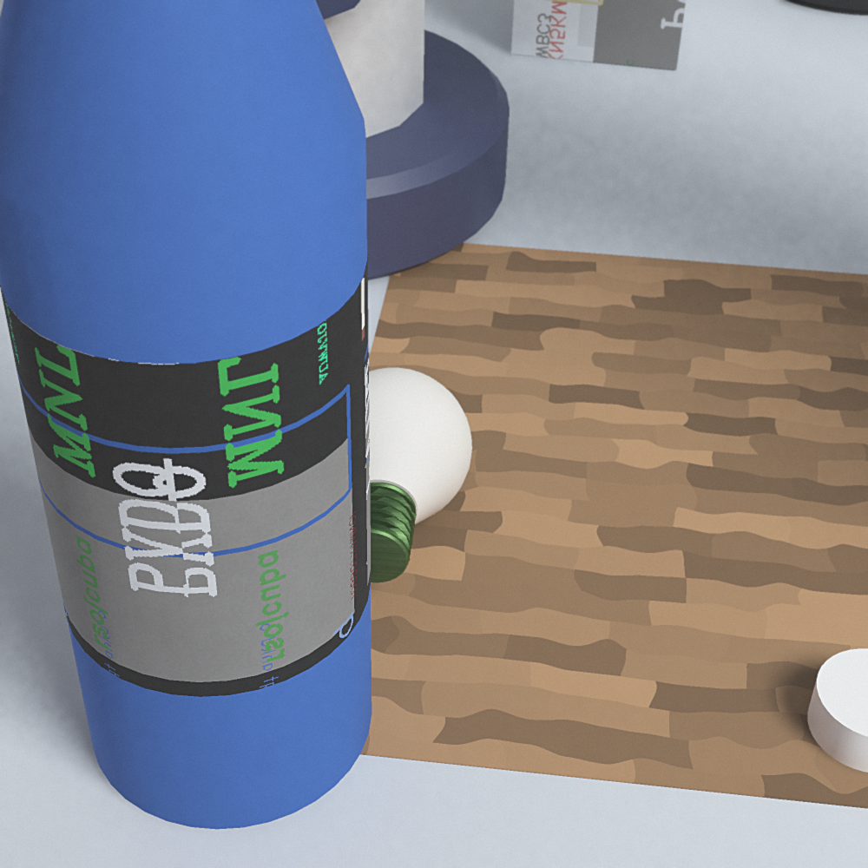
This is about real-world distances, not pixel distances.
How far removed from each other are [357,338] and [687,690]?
0.13 m

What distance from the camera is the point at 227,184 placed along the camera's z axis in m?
0.20

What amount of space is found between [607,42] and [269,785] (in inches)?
14.64

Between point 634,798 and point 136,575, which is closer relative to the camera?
point 136,575

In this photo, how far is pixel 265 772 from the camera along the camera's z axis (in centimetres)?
28.0

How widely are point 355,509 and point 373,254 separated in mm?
188

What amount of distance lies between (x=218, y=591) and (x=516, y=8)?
1.235 ft

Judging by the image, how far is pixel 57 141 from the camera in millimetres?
200

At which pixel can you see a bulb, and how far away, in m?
[410,461], 0.333 m

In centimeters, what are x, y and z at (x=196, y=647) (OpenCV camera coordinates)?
(-4.2, 3.8, 25.5)

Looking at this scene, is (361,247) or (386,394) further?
(386,394)

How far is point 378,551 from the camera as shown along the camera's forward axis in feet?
1.05

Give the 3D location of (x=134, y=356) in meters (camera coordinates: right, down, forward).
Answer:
(-0.045, -0.012, 0.216)

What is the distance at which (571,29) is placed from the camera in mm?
564

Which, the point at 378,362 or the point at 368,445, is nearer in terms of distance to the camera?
the point at 368,445

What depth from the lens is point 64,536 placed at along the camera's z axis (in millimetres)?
252

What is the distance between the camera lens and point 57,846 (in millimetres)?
285

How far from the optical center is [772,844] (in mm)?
289
